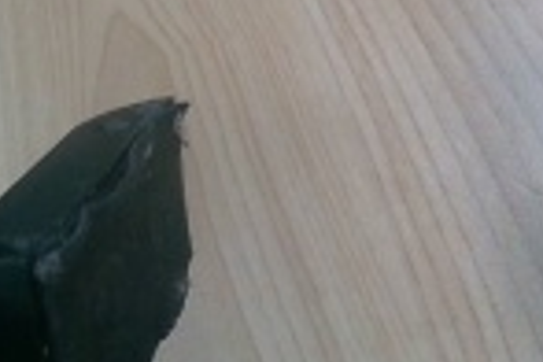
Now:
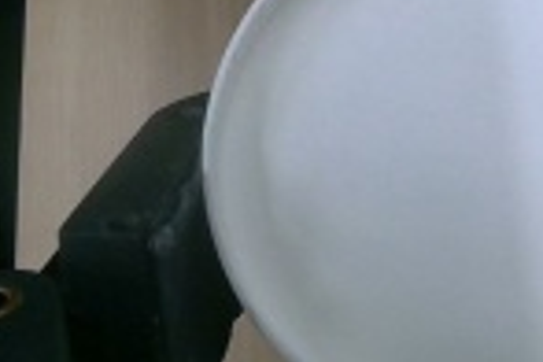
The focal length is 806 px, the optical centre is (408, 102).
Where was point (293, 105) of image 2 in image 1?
moved
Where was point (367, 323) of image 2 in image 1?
moved
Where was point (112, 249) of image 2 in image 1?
on the gripper
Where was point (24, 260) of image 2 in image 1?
out of view
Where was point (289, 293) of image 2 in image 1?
moved
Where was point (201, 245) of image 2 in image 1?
on the gripper
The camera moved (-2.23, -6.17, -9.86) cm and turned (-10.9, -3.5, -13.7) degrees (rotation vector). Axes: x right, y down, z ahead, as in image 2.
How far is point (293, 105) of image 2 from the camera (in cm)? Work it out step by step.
Same point in image 1: it moved, so can't triangulate
Estimated depth ≈ 8.1 cm
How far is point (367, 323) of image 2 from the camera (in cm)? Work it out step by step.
Same point in image 1: it moved, so can't triangulate
Estimated depth ≈ 7.6 cm
